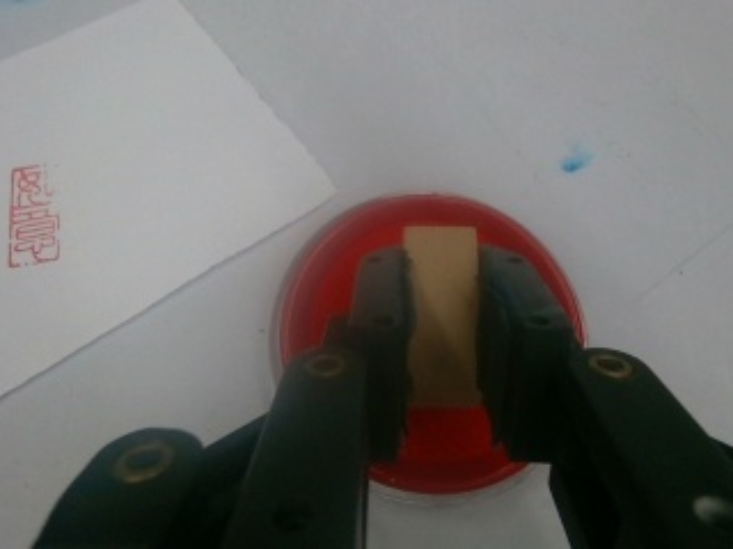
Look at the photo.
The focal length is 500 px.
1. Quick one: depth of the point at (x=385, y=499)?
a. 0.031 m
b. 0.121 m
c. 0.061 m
b.
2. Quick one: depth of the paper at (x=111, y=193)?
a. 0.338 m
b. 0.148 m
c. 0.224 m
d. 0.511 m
b.
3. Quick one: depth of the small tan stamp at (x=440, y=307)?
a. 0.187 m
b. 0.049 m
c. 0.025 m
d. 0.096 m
d.
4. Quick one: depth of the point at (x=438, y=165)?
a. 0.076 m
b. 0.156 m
b.
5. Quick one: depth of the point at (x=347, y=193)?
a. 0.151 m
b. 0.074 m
a.
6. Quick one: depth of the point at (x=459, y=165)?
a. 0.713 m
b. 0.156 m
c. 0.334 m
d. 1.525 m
b.
